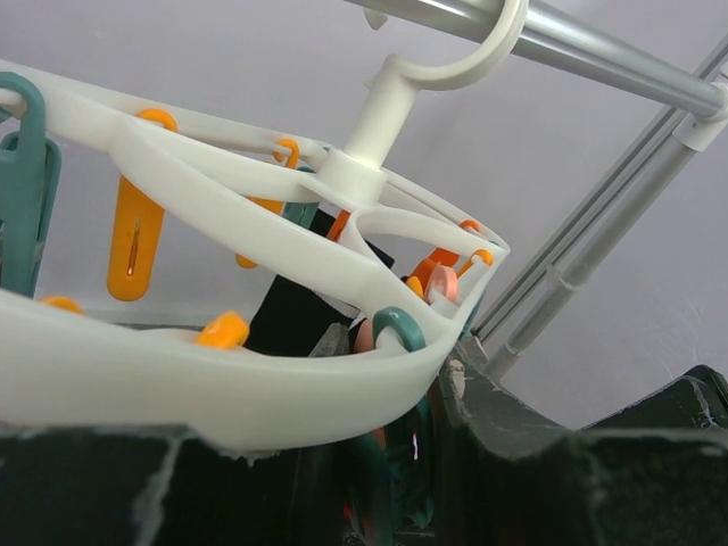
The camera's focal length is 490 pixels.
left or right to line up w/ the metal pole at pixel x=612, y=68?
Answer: My answer: right.
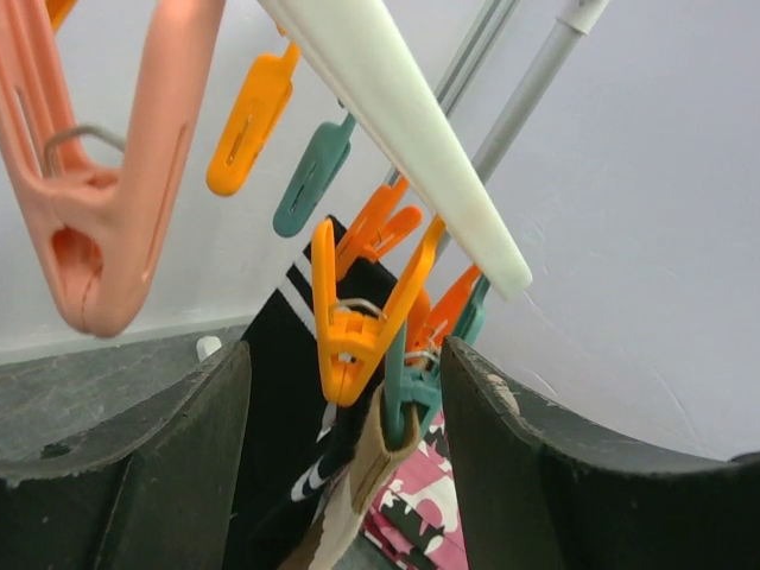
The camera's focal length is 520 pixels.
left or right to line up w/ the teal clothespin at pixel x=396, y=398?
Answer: My answer: right.
